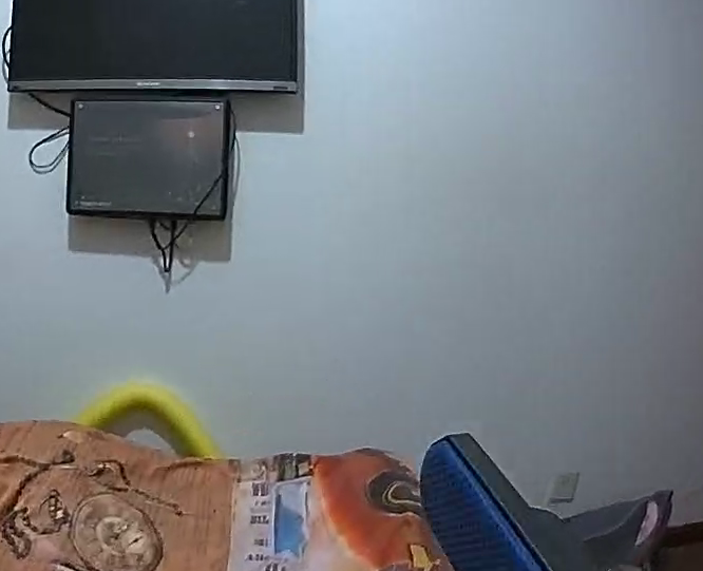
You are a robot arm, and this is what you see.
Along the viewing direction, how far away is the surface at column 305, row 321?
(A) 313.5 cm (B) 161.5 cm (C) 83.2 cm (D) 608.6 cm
(B)

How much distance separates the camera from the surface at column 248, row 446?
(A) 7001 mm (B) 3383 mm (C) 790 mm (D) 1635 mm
(D)

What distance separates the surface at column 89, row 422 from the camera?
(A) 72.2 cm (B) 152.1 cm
(B)

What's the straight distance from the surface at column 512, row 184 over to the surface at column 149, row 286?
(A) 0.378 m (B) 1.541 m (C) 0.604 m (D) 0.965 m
(D)

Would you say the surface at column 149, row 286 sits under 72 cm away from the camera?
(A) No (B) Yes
(A)

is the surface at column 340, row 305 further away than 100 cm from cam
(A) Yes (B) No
(A)

